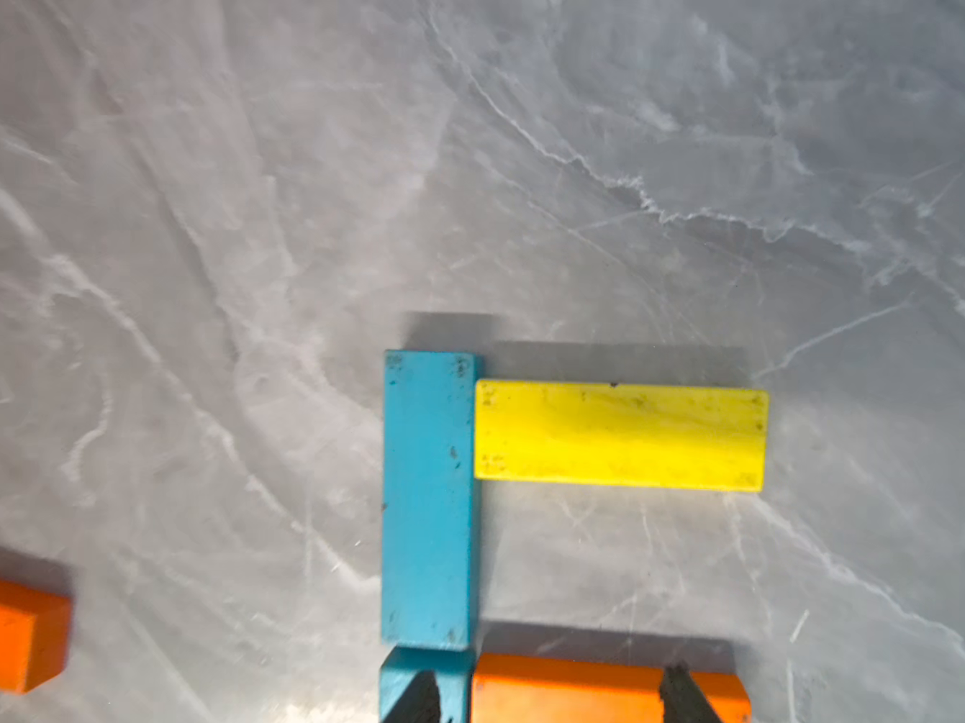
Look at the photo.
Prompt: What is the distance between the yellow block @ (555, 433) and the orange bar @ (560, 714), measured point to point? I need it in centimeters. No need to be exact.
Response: 9

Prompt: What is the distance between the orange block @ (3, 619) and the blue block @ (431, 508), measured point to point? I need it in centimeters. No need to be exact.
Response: 16

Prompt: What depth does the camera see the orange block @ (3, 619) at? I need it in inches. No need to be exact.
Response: 7

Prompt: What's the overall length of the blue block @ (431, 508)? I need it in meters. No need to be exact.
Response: 0.09

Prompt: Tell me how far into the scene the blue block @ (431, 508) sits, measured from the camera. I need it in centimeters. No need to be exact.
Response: 16

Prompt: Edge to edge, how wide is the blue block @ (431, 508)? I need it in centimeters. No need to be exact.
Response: 3

